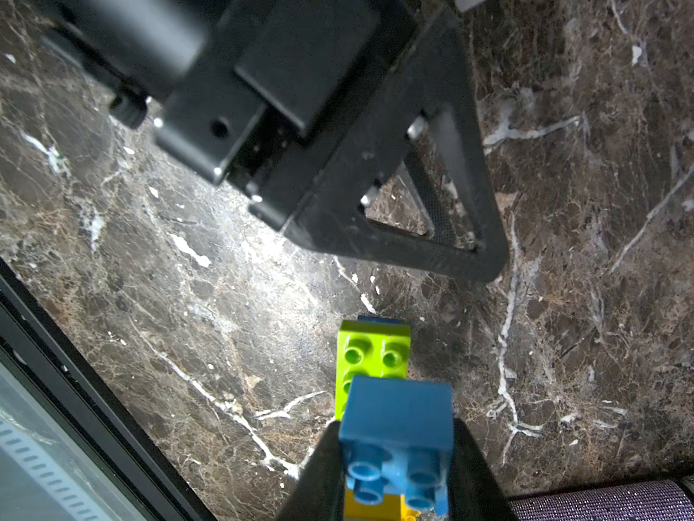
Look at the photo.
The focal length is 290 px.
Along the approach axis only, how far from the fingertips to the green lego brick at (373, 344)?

3.6 cm.

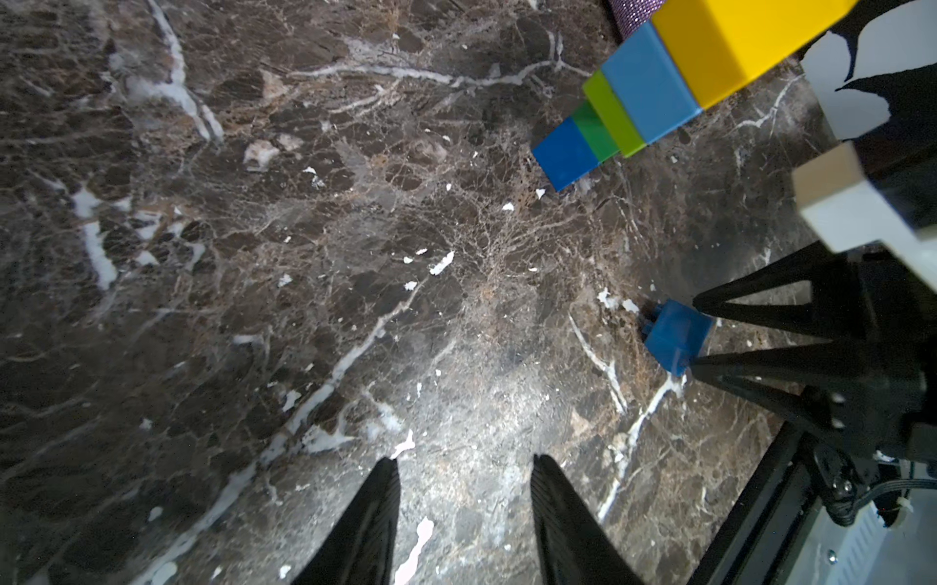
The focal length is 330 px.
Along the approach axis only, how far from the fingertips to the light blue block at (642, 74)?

6.3 cm.

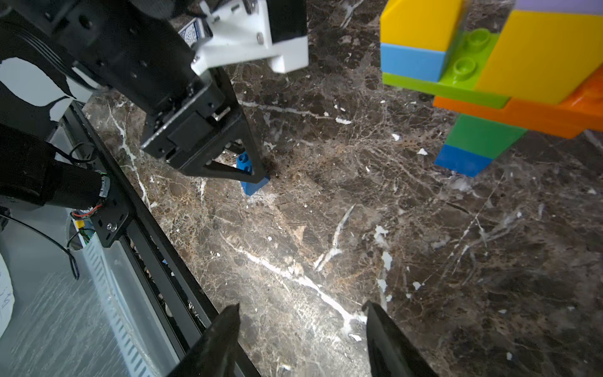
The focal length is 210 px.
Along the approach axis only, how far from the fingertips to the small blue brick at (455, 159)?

10.2 cm.

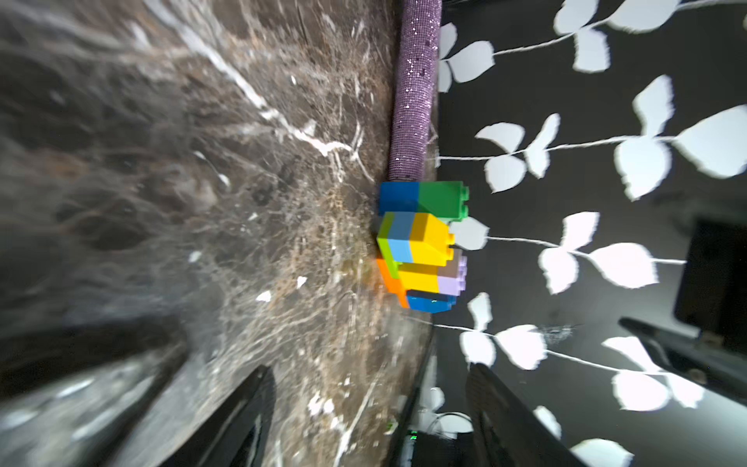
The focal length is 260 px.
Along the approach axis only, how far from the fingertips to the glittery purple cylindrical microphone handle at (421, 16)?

26.4 cm.

